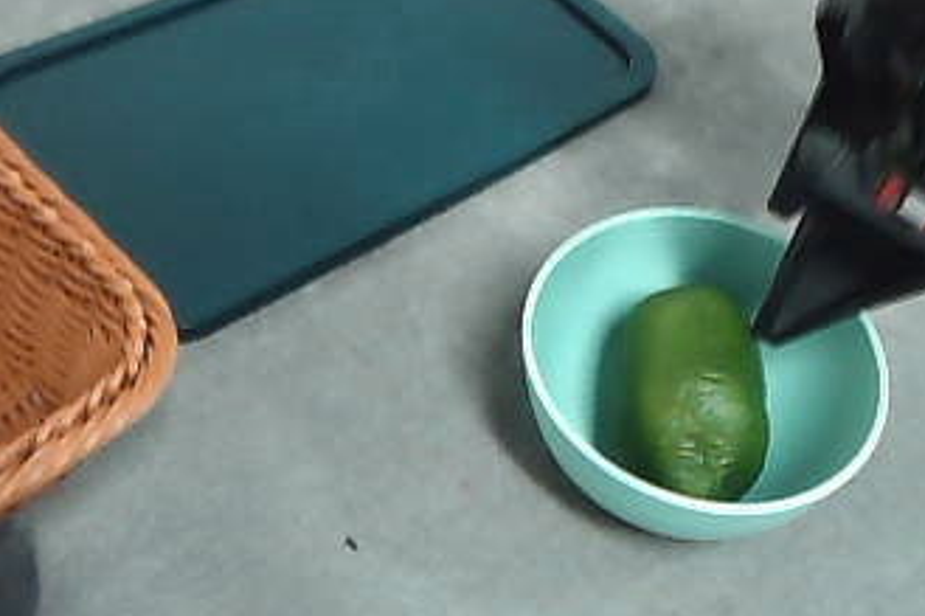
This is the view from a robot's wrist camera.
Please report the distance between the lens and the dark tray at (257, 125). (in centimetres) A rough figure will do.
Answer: 53 centimetres
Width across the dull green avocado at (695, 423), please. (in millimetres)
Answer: 45 millimetres
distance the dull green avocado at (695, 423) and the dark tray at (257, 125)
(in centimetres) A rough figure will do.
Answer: 23 centimetres
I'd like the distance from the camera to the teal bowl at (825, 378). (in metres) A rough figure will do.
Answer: 0.44 metres
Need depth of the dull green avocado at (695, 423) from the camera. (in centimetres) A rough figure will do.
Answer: 41 centimetres
